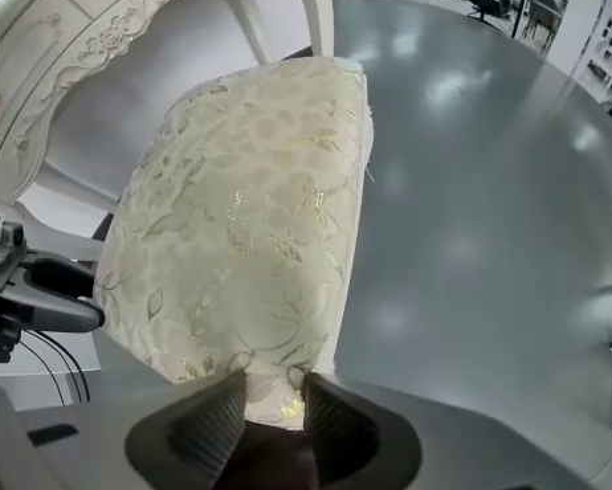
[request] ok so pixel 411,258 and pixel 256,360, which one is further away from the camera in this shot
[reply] pixel 411,258
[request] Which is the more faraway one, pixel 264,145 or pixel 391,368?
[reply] pixel 391,368
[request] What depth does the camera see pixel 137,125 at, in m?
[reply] 0.581
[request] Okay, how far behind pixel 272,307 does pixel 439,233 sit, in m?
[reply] 0.402
